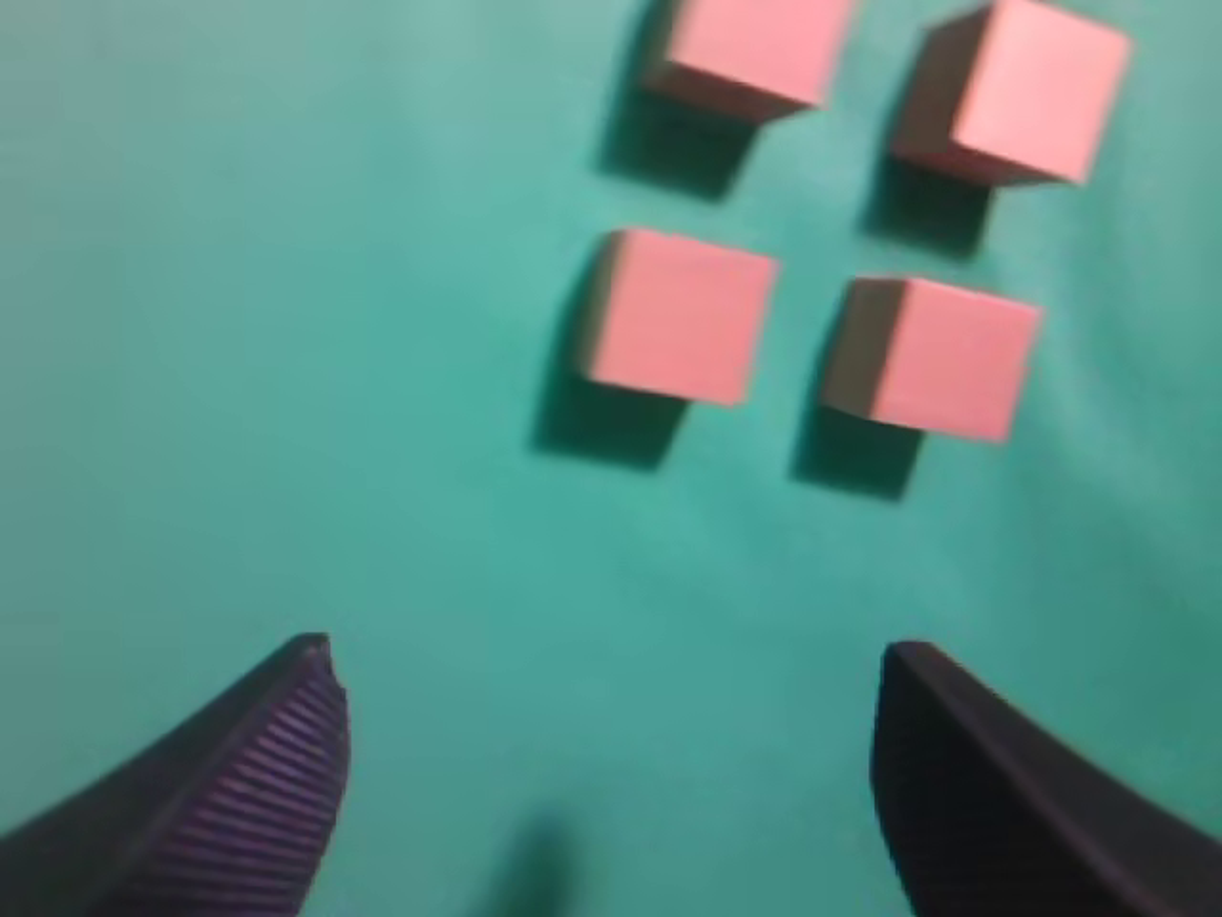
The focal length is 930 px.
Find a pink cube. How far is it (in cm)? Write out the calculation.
Pixel: (930, 354)
Edges: (839, 334), (1022, 380)
Apparent span = √((1022 − 839)² + (380 − 334)²) = 189 px
Actual span ≈ 3.8 cm
Depth = focal length × actual span / apparent span = 930 × 3.8 / 189 = 18.7 cm
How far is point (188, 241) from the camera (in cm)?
18.8
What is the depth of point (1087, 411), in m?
0.23
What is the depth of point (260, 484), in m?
0.20
